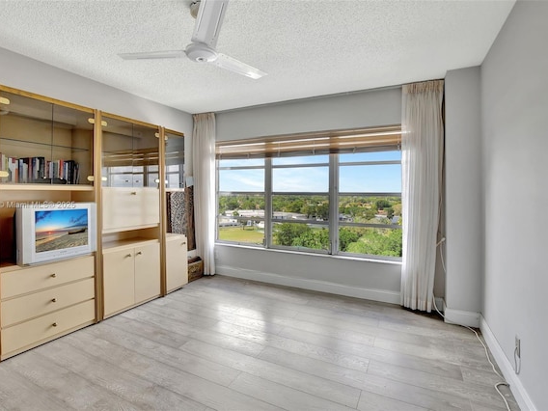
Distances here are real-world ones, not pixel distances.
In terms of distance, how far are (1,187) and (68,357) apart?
60.0 inches

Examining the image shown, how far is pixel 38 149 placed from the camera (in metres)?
2.50

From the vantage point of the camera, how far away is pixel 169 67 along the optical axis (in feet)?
9.45

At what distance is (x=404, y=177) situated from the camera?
3.46 meters

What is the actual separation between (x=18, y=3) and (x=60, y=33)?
36cm

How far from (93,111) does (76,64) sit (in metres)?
0.46

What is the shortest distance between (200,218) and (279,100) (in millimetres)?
2241

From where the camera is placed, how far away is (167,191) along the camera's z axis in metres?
3.91

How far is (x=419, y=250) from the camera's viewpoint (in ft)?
11.2

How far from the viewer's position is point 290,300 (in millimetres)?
3669

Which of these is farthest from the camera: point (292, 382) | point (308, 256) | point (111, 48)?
point (308, 256)

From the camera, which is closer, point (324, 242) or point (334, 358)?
point (334, 358)

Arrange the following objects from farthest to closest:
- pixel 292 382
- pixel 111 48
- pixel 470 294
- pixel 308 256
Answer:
1. pixel 308 256
2. pixel 470 294
3. pixel 111 48
4. pixel 292 382

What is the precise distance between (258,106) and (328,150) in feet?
4.21

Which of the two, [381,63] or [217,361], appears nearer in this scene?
[217,361]

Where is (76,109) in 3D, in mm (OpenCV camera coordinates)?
(-2000, -971, 2759)

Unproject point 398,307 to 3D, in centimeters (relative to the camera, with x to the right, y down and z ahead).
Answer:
(152, 125, 354)

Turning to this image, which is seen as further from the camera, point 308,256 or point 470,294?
point 308,256

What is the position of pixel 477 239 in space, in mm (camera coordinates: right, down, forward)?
(2065, 350, 2990)

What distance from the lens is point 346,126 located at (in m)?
3.79

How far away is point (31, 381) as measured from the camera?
6.54 ft

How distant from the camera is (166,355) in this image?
2374mm

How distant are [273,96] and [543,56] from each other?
9.08 ft
